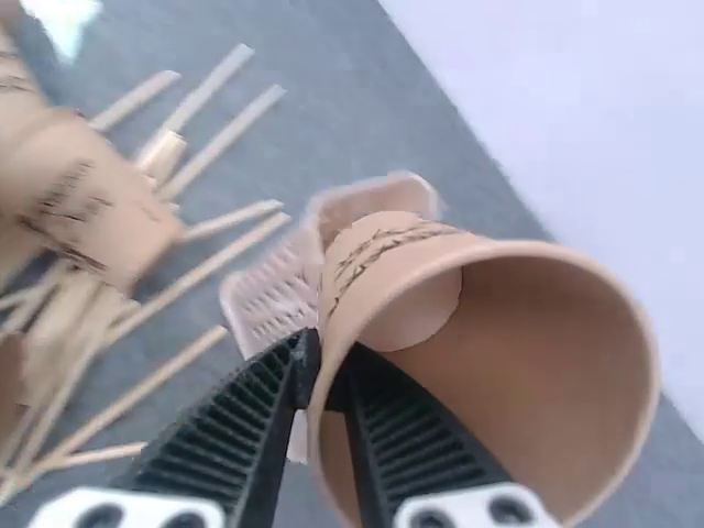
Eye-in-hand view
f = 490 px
Question: How far away from the viewer does the basket at <270, 290> sit? In millimetres, please. No need to be exact.
Answer: 272 mm.

Question: I want to know how far the basket at <270, 290> is from pixel <77, 142>. In millimetres, please. No need to be exact.
Answer: 131 mm.

Question: Checking: how far is pixel <501, 22> from my camera right now? In millimetres, please. No need to be exact.
Answer: 453 mm.

Question: Which of the two, pixel <332, 107> or pixel <480, 167>, is further from the camera?
Answer: Pixel <480, 167>.

